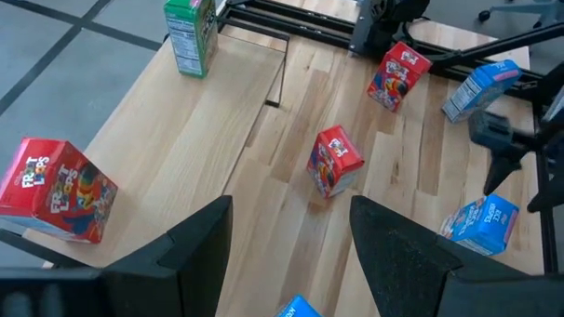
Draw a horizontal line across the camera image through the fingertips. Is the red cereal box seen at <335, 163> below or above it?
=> above
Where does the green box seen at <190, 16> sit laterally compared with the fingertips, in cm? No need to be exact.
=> 11 centimeters to the left
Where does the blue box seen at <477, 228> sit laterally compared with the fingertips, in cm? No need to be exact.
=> 27 centimeters to the right
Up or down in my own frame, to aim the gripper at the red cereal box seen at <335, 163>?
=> down
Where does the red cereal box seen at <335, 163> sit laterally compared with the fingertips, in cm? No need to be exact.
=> 9 centimeters to the right
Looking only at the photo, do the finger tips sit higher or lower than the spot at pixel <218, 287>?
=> higher
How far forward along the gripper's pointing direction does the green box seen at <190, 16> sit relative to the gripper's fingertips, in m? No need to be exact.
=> 0.31 meters
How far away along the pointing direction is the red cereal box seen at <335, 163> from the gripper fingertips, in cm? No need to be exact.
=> 32 centimeters
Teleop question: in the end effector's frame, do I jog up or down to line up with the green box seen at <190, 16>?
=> up
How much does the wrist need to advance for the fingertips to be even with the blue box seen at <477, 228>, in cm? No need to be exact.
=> 25 centimeters
